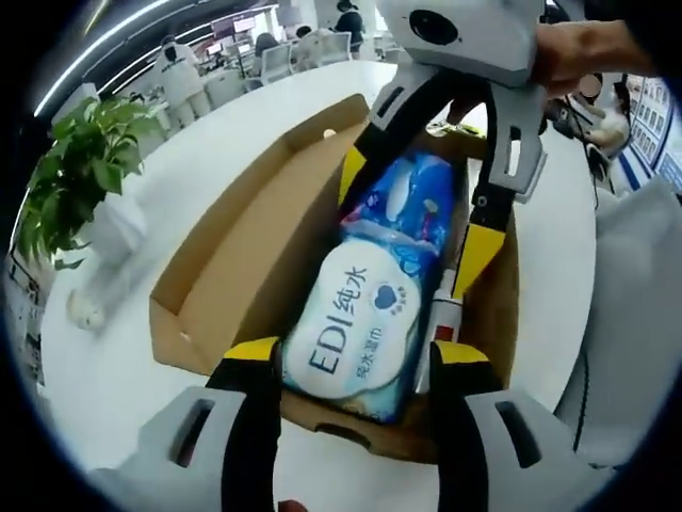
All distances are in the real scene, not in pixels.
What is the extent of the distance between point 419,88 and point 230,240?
229mm

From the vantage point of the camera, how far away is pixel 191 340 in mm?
135

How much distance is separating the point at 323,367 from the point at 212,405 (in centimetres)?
8.2

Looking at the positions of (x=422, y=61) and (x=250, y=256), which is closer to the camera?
(x=422, y=61)

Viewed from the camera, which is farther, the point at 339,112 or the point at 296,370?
the point at 339,112

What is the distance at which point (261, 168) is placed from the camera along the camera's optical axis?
0.283 meters

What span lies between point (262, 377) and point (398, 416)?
10.4cm

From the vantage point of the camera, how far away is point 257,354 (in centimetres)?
9.0

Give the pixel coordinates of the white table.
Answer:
(118, 405)

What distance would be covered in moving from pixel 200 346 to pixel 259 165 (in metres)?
0.241

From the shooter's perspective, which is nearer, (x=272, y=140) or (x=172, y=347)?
(x=172, y=347)

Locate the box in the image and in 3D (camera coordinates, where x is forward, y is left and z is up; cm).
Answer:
[214,277], at (18.5, 12.8, -2.9)

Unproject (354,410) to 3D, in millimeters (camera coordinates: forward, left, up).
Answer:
(117, -2, -104)

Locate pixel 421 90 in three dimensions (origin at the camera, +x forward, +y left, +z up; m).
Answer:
(0.111, -0.044, 0.098)

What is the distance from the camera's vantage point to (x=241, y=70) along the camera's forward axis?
1992 mm

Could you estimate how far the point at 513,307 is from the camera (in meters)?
0.113

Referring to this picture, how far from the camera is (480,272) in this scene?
10.7cm

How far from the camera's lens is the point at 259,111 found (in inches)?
20.95

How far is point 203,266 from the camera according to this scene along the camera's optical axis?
0.704 ft
